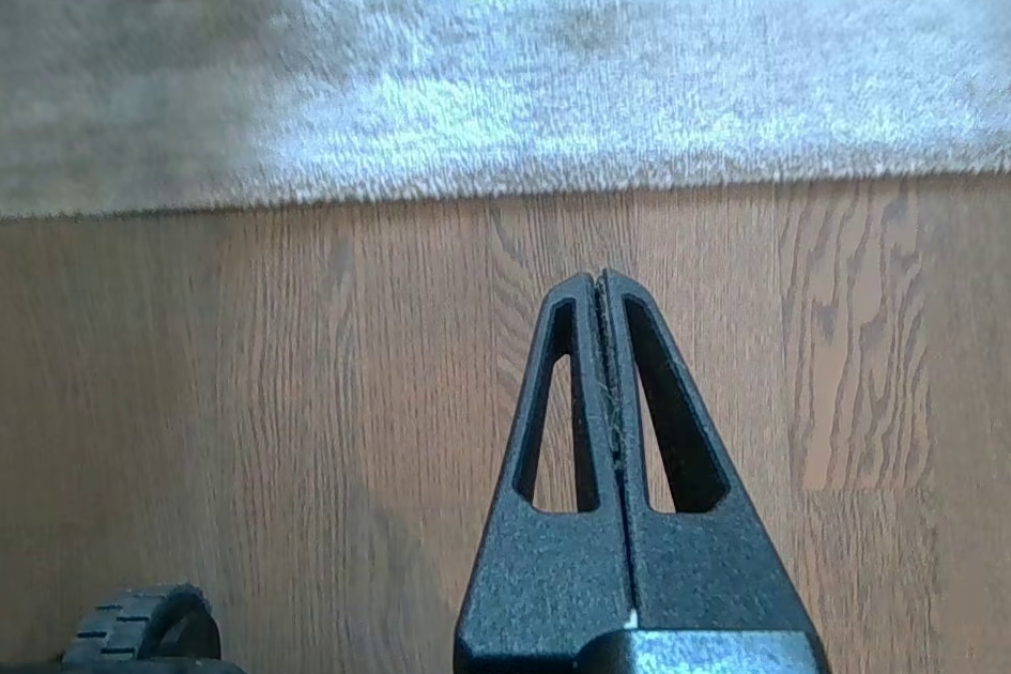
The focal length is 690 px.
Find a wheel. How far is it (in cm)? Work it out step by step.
Location: (155, 623)
Edges: (79, 626), (214, 621)
Apparent size = sqrt((214 - 79)^2 + (626 - 621)^2) = 135 px
Real size ≈ 9.8 cm
Depth = focal length * real size / apparent size = 690 * 9.8 / 135 = 50.1 cm
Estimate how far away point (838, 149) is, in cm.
59.0
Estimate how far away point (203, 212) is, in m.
0.606
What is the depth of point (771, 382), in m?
0.589
